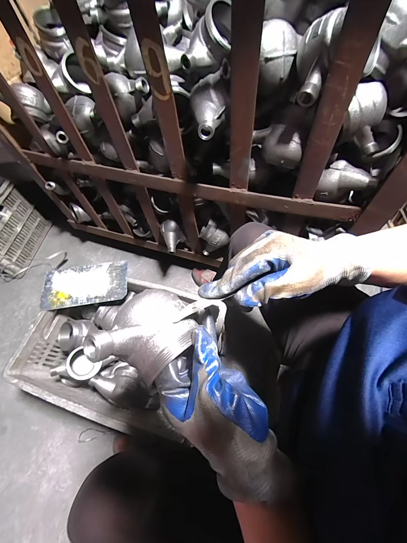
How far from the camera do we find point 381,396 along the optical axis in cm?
18.4

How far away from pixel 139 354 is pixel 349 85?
1.358ft

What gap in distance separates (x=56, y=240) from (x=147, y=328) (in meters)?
1.083

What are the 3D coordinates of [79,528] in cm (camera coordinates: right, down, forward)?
(-14.9, 30.9, 28.3)

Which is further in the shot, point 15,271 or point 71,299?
point 15,271

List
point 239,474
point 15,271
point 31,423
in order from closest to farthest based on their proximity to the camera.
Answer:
point 239,474 < point 31,423 < point 15,271

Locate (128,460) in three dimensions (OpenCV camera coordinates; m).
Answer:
(-0.102, 0.259, 0.322)

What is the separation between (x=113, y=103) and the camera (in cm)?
44.1

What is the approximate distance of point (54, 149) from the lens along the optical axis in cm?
61.0

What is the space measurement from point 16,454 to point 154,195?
86.6 cm

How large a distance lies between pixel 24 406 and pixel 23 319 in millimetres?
322

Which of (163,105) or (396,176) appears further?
(163,105)

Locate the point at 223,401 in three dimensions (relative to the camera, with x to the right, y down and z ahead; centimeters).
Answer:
(1.6, 10.2, 18.6)

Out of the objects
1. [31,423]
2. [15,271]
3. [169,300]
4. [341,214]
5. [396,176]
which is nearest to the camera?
[169,300]

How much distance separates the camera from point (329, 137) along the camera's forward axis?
362 millimetres

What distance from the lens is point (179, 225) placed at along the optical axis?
0.719 metres

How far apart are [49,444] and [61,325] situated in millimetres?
372

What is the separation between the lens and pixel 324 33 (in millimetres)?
303

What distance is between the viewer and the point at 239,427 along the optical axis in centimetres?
18.1

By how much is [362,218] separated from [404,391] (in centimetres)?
37.8

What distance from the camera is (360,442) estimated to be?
0.565ft

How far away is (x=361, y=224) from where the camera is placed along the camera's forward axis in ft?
1.544

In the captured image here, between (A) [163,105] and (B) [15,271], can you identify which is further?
(B) [15,271]
